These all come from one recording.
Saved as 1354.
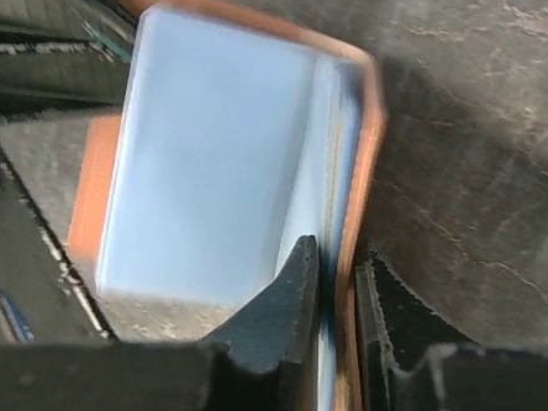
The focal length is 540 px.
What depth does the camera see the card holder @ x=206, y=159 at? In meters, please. 0.167 meters
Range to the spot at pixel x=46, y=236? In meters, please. 0.344 meters
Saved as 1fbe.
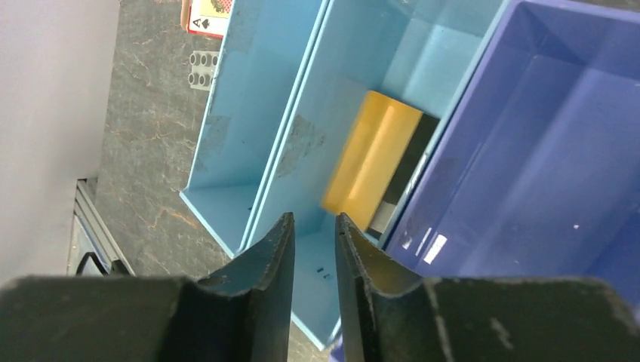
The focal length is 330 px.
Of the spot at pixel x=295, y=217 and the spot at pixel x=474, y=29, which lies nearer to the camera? the spot at pixel x=474, y=29
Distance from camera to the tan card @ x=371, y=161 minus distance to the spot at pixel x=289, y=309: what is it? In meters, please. 0.085 meters
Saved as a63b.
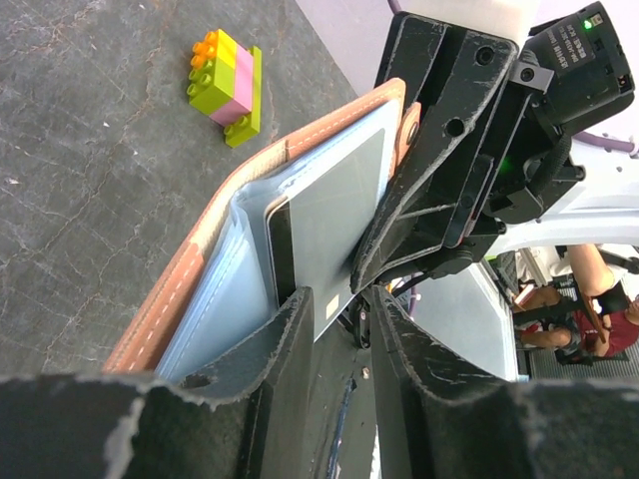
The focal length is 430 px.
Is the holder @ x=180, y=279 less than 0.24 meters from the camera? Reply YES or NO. YES
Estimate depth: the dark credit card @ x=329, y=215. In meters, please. 0.136 meters
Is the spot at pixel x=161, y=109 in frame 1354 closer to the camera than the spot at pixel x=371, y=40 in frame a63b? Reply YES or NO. YES
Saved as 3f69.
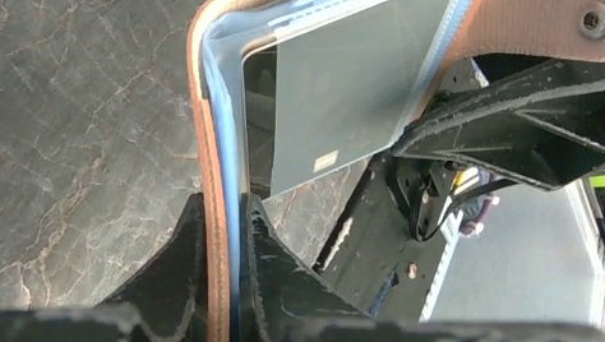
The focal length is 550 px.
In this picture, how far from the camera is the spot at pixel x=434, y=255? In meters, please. 0.463 meters
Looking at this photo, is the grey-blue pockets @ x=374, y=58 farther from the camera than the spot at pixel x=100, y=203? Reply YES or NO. NO
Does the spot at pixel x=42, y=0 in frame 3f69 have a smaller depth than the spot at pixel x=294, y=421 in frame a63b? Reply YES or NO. NO
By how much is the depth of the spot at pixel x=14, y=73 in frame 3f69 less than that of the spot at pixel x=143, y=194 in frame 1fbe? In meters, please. 0.249 meters
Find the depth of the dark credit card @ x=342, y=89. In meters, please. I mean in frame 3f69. 0.142 meters
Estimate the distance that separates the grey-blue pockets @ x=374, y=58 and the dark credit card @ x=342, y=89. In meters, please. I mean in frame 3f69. 0.011 meters
